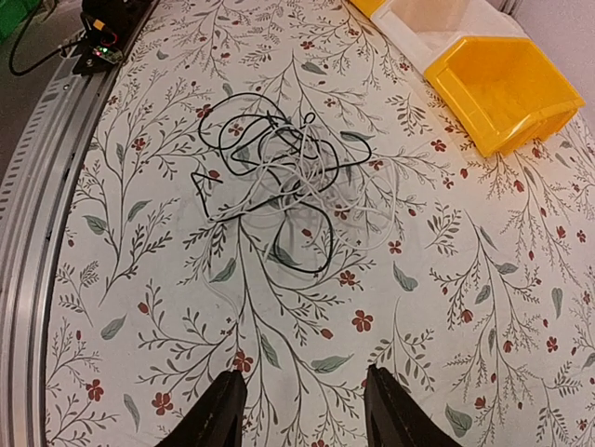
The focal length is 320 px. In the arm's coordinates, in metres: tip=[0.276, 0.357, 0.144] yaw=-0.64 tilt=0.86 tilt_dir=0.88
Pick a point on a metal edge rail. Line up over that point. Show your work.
Metal edge rail: at (42, 172)
Spot straight below the gripper: (292, 368)
Offset right in the image ≈ -0.284 m
Offset up in the image ≈ 0.179 m
Image right, in the arm's axes = (cos(yaw), sin(yaw)) = (cos(-0.64), sin(-0.64)) = (0.802, -0.597)
Image up, in the arm's axes = (-sin(yaw), cos(yaw)) = (0.597, 0.802)
Move = offset right × image right + offset up × image up = -0.284 × (0.802, -0.597) + 0.179 × (0.597, 0.802) = (-0.121, 0.313) m
Target = tip + move = (0.276, 0.357) + (-0.121, 0.313) = (0.155, 0.670) m
Length of the move = √((-0.121)² + 0.313²) = 0.336 m
Already lined up (within 0.02 m)? 0.336 ≥ 0.02, so no
